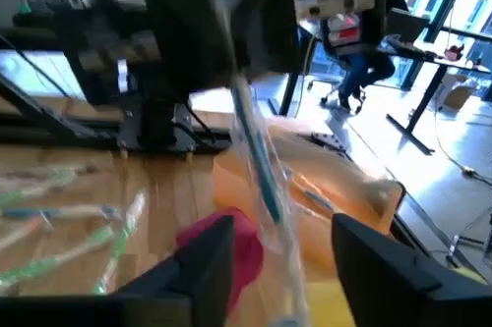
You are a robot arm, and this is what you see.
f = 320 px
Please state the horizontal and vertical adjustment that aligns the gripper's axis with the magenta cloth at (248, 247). 0.9 inches to the left and 6.8 inches down.
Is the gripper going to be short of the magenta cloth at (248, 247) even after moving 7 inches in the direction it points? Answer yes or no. Yes.
